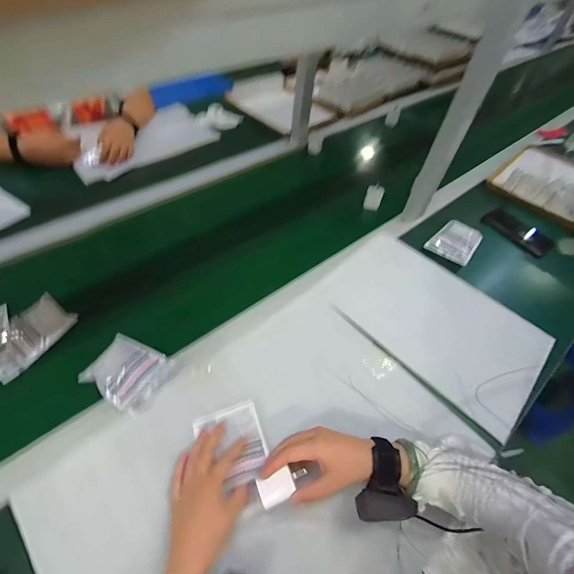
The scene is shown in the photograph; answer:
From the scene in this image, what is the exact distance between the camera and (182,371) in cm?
52.2

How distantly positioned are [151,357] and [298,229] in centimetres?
47.7

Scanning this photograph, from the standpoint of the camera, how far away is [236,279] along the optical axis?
0.859 meters

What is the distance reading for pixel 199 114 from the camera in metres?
1.010

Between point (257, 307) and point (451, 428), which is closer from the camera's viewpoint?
point (451, 428)

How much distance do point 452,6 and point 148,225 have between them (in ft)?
4.558

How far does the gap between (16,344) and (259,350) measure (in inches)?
16.05

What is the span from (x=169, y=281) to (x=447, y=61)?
1396 mm

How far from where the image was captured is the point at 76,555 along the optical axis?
1.250 feet

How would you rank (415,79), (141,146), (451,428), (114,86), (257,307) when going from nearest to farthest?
(451,428) → (257,307) → (141,146) → (114,86) → (415,79)

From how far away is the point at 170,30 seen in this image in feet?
3.276

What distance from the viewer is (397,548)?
0.425 metres

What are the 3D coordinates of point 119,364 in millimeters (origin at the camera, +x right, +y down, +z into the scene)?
(-269, 124, 504)

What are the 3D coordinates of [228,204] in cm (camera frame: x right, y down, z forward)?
(-15.4, -21.7, 82.9)

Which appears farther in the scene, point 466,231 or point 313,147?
point 313,147

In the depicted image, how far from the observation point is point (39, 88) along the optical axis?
0.922 m

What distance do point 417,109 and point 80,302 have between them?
1.392m

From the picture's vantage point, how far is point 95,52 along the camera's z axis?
0.962 m

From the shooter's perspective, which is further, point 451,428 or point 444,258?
point 444,258

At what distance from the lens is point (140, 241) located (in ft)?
2.593

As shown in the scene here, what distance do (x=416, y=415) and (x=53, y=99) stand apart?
128.6 centimetres

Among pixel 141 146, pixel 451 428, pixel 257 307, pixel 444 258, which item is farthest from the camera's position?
pixel 141 146

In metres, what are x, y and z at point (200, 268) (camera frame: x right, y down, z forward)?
(-0.230, -0.051, 0.842)
